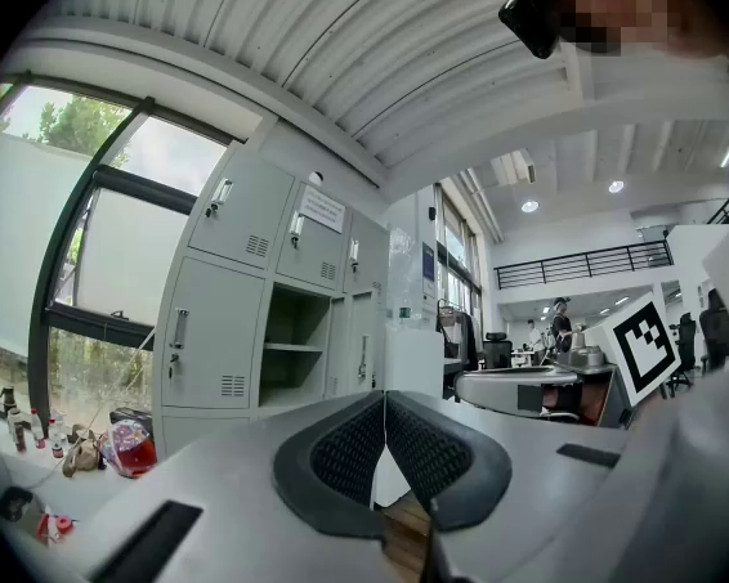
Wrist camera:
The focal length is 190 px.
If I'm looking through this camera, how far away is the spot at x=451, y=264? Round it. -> 149 inches
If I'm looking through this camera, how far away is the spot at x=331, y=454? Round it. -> 2 inches
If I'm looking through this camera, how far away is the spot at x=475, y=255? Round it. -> 220 inches
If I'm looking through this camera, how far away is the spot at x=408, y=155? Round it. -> 63 inches
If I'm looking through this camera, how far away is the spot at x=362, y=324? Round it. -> 25 inches
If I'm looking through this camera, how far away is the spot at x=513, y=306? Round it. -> 205 inches
